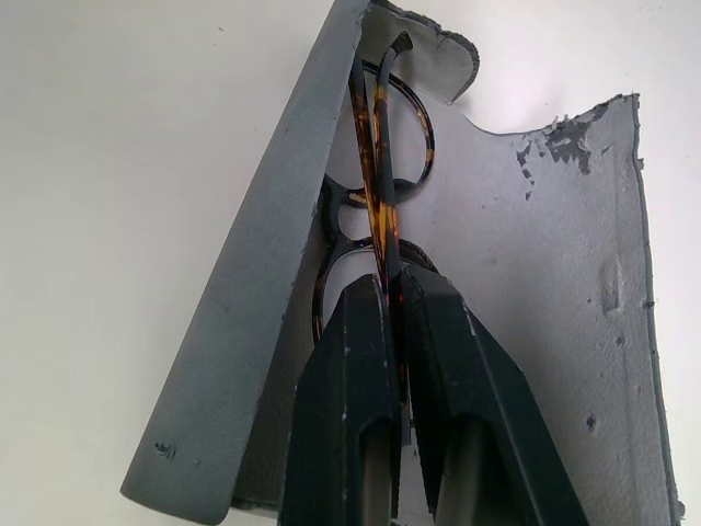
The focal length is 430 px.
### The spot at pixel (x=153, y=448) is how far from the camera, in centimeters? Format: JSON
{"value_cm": 7.2}

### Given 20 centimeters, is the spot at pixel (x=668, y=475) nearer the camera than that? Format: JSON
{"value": true}

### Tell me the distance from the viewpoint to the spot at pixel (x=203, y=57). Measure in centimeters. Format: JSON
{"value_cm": 13.9}

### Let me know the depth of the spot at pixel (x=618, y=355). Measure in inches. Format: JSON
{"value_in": 3.8}

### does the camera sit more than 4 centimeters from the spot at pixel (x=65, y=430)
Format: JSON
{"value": true}

